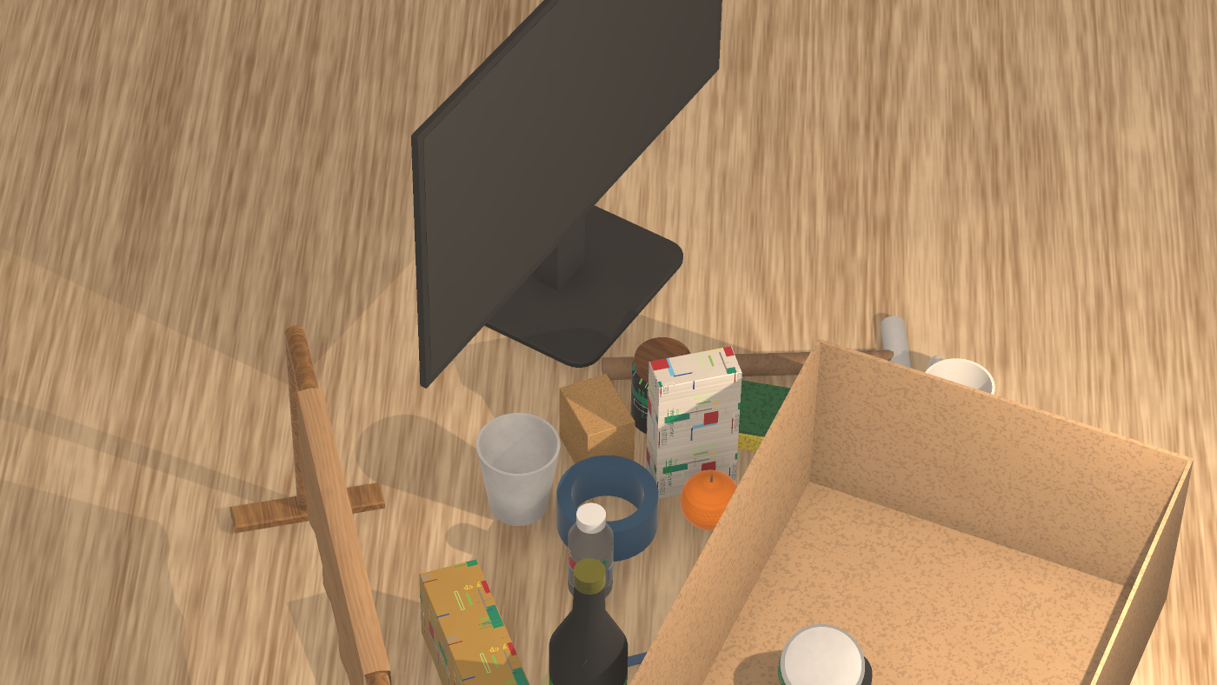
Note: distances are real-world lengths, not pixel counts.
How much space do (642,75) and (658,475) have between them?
1.502 ft

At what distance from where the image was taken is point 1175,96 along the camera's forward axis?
14.317 feet

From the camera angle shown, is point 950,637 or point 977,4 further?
point 977,4

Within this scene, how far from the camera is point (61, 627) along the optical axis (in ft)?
12.468

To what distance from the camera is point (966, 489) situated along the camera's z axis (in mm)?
3849

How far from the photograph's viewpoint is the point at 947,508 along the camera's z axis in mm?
3881

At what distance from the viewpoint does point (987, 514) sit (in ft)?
12.669

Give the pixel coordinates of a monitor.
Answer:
[548, 176]

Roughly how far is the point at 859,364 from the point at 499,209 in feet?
1.351

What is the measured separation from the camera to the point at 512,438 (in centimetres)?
389.8

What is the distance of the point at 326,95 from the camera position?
14.261ft

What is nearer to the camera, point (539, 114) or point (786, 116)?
point (539, 114)

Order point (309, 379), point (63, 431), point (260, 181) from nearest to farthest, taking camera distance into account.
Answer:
1. point (309, 379)
2. point (63, 431)
3. point (260, 181)

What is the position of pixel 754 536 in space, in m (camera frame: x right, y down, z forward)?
(0.148, 0.197, 3.772)

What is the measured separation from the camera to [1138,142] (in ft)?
14.140

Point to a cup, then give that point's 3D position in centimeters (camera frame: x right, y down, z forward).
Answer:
(518, 466), at (-9.5, 13.1, 392.3)

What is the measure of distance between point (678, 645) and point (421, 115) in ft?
3.143

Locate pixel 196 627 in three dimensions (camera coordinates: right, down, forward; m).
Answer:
(-0.422, 0.292, 3.803)

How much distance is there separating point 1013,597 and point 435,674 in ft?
1.980
